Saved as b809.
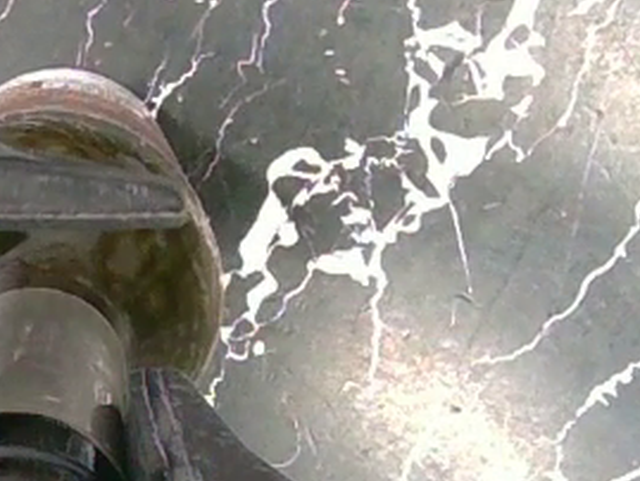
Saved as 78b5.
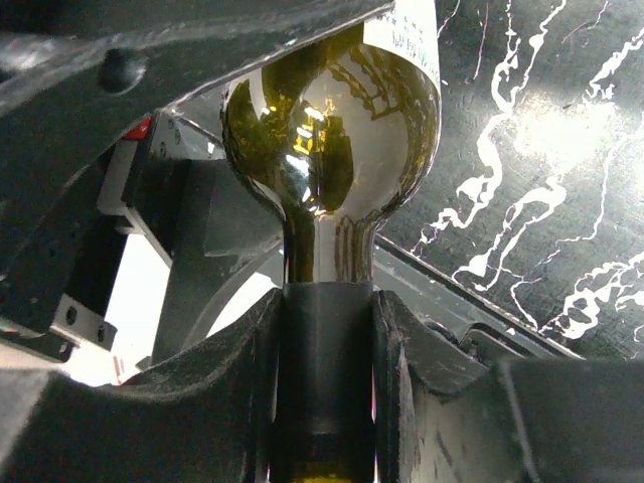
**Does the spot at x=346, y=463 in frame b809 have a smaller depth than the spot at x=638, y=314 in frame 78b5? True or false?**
false

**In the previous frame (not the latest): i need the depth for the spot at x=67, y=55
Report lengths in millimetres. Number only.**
396

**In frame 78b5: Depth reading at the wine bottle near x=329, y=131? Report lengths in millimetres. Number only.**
118

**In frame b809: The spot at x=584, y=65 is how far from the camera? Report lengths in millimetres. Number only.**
352

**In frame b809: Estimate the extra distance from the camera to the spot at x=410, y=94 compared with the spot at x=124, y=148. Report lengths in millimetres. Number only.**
163

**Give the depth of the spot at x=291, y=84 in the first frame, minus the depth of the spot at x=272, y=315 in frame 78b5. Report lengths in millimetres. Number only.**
252

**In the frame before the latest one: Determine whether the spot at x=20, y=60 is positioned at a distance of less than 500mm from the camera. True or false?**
true

